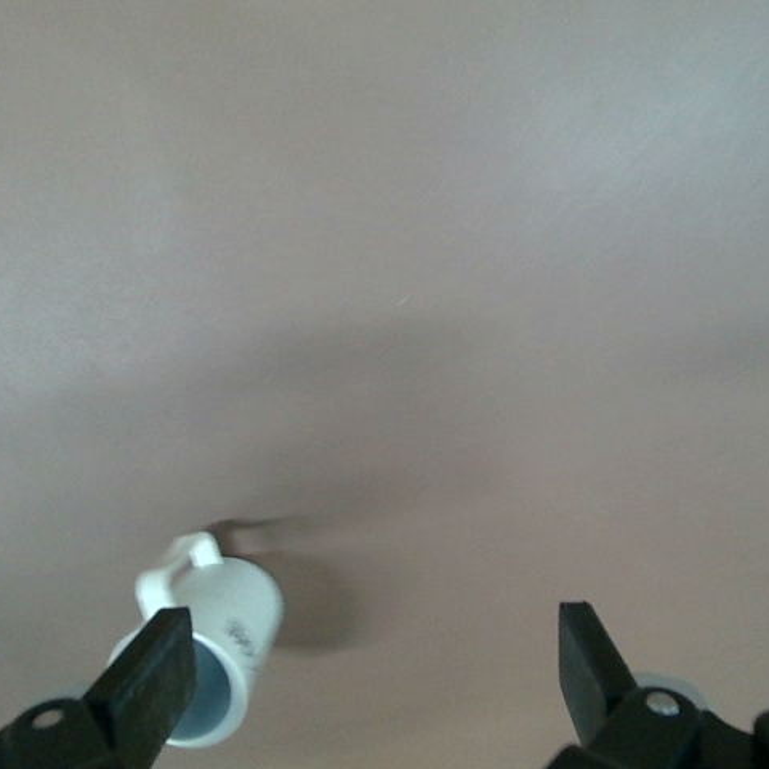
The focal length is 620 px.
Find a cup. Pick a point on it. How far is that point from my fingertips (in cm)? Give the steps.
Where the fingertips would meet: pixel (379, 612), depth ≈ 16.4 cm
Cup: pixel (233, 599), depth ≈ 40.8 cm
Ahead = object depth - fingertip depth = 40.8 - 16.4 = 24.4 cm
Right of the fingertips ≈ -11.3 cm
Down from the fingertips ≈ 8.1 cm
Distance = sqrt(ahead^2 + right^2 + down^2) = sqrt(24.4^2 + (-11.3)^2 + 8.1^2) = 28.1 cm
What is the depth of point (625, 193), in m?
0.383
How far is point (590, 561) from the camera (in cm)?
43.7
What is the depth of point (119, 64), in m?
0.386
